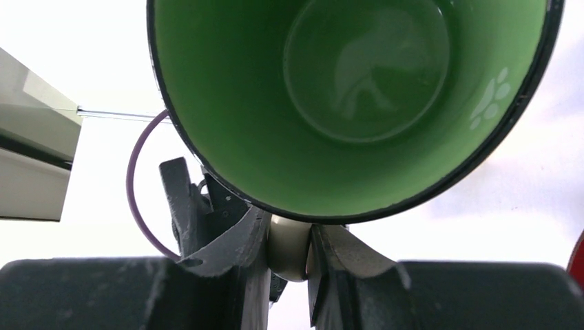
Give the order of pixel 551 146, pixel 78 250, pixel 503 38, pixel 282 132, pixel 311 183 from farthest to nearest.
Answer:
pixel 78 250
pixel 551 146
pixel 282 132
pixel 311 183
pixel 503 38

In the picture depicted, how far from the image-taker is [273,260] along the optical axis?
113 mm

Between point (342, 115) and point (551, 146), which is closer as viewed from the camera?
point (342, 115)

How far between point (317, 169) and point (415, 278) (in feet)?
0.285

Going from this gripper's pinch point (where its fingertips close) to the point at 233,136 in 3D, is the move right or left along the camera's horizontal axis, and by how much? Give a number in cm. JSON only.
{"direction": "left", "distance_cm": 2.0}

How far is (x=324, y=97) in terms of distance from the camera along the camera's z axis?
14.3 centimetres

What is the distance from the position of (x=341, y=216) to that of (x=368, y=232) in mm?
724

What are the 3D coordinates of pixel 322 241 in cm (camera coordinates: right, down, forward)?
(1.0, 2.3, 8.9)

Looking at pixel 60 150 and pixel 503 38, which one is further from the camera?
pixel 60 150

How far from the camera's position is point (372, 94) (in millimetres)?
135

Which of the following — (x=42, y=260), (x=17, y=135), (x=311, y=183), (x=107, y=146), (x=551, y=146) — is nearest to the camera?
(x=42, y=260)

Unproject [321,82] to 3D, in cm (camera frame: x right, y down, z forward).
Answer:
(1.6, -4.0, 14.3)

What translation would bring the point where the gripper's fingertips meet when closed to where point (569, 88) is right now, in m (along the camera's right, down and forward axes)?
(0.267, -0.090, 0.124)

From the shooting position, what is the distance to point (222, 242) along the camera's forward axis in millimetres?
87

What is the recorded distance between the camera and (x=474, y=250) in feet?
1.248

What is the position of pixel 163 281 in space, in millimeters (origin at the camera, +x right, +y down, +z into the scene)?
(-15, 14, 35)

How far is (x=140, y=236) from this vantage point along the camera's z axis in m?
0.967

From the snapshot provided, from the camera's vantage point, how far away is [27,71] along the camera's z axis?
1.027 m

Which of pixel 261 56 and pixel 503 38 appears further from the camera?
pixel 261 56

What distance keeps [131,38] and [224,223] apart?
74.1 centimetres

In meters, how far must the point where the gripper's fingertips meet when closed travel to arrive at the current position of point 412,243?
0.472

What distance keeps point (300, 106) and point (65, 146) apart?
1.880 m

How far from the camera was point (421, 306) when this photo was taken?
0.030 metres

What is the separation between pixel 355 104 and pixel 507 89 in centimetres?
7.3

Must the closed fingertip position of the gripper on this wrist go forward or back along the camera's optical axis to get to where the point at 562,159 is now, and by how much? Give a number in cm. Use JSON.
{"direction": "forward", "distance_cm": 12.5}

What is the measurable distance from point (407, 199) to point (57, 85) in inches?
49.47

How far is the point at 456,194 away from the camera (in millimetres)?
426
